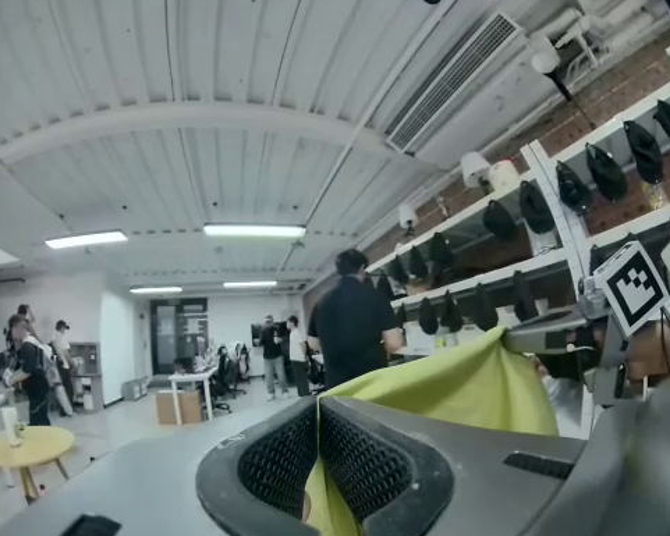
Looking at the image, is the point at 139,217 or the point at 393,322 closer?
the point at 393,322

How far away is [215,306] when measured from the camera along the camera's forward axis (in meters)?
4.903

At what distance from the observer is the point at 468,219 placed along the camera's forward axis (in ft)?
4.257

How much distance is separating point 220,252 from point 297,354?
234.9 centimetres

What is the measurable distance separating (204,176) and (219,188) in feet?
0.820

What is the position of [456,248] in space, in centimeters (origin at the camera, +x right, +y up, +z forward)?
(117.5, 20.7, 193.9)

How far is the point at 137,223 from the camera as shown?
2.150 metres

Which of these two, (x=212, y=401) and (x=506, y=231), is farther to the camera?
(x=212, y=401)

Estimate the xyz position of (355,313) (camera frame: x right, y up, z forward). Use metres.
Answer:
(0.125, -0.269, 1.215)

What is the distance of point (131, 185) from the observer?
1603 mm

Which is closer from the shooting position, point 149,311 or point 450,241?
point 450,241

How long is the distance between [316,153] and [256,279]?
3622 millimetres

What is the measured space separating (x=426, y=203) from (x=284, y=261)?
10.129 feet

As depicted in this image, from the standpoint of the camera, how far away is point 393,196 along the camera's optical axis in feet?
9.337

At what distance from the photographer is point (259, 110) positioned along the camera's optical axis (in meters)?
1.331

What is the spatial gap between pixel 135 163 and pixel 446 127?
106.35 inches

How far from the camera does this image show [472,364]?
0.662ft

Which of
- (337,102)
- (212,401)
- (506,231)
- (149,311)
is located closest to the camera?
(506,231)

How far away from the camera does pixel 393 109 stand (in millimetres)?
1588

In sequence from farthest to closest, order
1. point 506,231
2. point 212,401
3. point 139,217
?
point 212,401
point 139,217
point 506,231

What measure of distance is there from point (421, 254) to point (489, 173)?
800 millimetres

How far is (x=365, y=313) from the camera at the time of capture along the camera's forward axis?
1216 millimetres

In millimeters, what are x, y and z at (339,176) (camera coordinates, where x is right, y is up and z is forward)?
(58, 1042, 2324)
